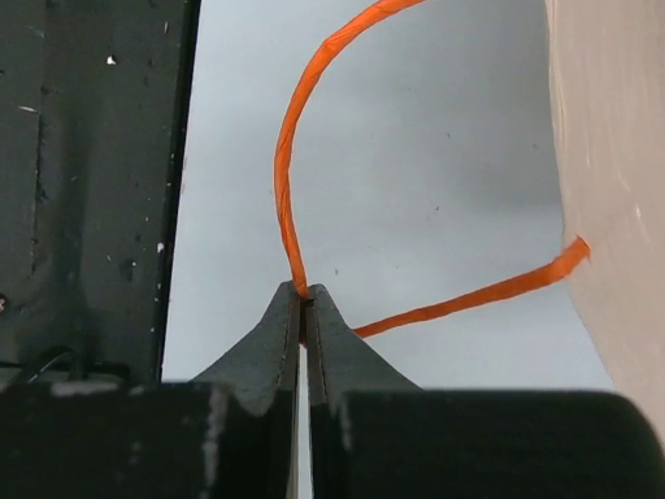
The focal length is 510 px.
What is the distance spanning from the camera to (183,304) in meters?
0.261

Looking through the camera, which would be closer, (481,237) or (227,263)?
(227,263)

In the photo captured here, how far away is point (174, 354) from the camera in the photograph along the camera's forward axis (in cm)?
26.6

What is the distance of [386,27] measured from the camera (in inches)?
9.78

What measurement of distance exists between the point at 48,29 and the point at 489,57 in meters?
0.212

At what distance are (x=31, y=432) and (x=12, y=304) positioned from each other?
249 mm

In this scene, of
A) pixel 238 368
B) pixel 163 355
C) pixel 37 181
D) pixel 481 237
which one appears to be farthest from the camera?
pixel 481 237

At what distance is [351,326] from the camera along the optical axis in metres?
0.283

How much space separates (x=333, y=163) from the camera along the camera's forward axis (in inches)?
10.20

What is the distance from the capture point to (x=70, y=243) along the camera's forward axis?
0.784 feet

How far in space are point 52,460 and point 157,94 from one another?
22.8 centimetres

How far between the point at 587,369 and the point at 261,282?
0.689 ft

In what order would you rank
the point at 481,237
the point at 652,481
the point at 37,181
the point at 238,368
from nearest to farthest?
the point at 652,481 → the point at 238,368 → the point at 37,181 → the point at 481,237

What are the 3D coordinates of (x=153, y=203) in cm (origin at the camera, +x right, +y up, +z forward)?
(-8.7, 2.3, 24.4)

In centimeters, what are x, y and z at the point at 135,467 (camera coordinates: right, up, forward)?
(-1.2, -1.3, 3.1)

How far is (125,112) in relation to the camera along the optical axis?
0.231m

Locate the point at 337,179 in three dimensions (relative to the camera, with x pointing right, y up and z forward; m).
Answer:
(0.002, 0.036, 0.262)

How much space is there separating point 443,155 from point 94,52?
0.584 feet

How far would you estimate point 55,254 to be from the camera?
239mm

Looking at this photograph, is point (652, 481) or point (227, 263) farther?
point (227, 263)

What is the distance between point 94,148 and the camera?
0.232m

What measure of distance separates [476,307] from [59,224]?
8.88 inches

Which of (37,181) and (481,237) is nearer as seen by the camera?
(37,181)
